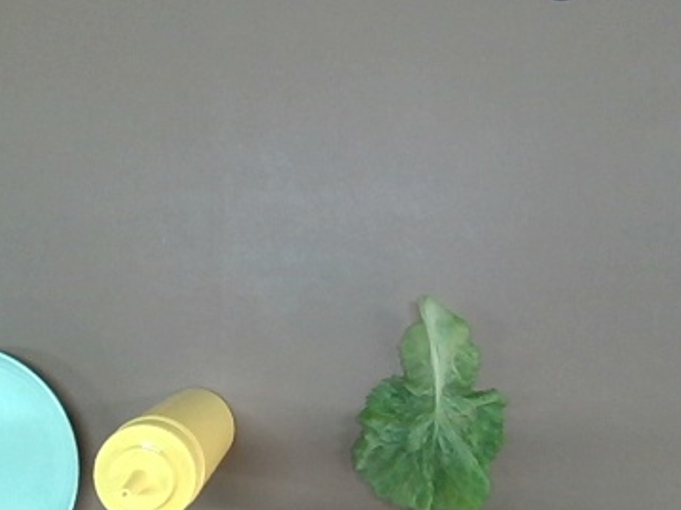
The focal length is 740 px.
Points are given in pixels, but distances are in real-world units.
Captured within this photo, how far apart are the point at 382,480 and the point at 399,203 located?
22.2 cm

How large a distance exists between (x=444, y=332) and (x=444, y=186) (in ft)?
0.390

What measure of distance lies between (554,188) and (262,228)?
0.236m

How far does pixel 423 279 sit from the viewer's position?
594 millimetres

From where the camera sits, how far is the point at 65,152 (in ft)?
1.961

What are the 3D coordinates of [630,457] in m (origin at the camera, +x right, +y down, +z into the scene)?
(0.233, 0.163, 0.586)

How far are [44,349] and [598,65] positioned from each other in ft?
1.651

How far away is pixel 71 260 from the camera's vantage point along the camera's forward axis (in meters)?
0.592

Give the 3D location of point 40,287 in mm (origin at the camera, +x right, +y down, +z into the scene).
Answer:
(-245, 26, 591)

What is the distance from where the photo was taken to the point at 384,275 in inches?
23.38

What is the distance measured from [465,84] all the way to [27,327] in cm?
40.6

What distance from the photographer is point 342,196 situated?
59.7cm

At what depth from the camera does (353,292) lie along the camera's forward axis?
1.945 ft

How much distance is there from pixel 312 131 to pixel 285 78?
0.048 meters

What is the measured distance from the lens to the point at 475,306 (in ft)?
1.947

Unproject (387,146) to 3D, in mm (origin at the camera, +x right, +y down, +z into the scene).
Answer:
(37, -86, 600)

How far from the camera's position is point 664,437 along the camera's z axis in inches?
23.11

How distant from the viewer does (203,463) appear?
1.495 feet
